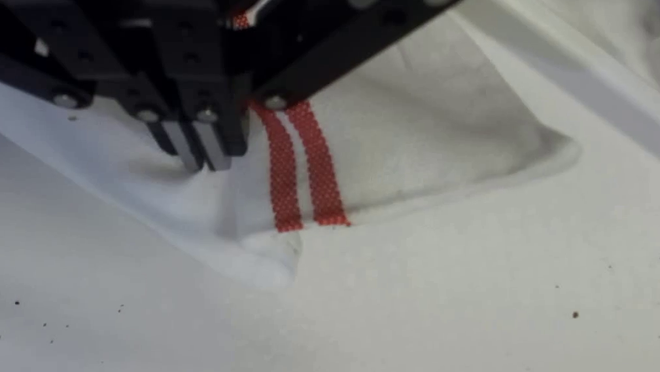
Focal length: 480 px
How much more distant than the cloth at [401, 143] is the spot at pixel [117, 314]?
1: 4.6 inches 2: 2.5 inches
2: 2.5 inches
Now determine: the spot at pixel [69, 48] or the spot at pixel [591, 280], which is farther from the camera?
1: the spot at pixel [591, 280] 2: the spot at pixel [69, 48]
1: the spot at pixel [591, 280]
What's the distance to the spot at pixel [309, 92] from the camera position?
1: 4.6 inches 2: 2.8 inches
1: 4.6 inches
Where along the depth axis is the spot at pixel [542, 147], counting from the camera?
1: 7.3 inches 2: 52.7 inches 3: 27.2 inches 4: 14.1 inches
1: 7.3 inches
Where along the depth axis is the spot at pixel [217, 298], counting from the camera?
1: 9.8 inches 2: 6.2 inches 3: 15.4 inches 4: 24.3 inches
1: 9.8 inches
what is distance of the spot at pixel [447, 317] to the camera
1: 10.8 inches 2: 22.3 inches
1: 10.8 inches
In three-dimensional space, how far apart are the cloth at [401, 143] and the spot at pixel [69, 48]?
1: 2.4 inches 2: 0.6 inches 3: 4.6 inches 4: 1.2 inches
3: 4.6 inches
